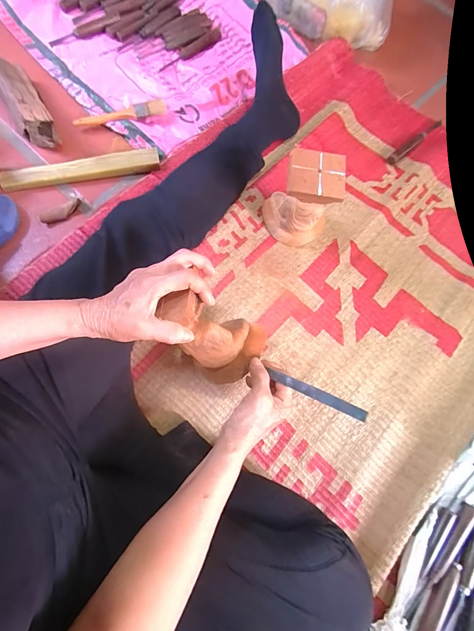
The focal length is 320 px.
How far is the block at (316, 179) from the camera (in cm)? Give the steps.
Opposite edges: (287, 175), (345, 175)
Physical size ≈ 8.0 cm
Apparent size = 345 - 287 = 58 px
Distance = focal length * physical size / apparent size = 320 * 8.0 / 58 = 44.1 cm
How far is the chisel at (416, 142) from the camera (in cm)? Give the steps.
Opposite edges: (389, 164), (438, 120)
Physical size ≈ 13.7 cm
Apparent size = sqrt((438 - 389)^2 + (164 - 120)^2) = 66 px
Distance = focal length * physical size / apparent size = 320 * 13.7 / 66 = 66.4 cm
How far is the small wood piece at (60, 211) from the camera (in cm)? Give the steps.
Opposite edges: (39, 220), (81, 200)
Physical size ≈ 8.3 cm
Apparent size = sqrt((81 - 39)^2 + (220 - 200)^2) = 47 px
Distance = focal length * physical size / apparent size = 320 * 8.3 / 47 = 56.5 cm
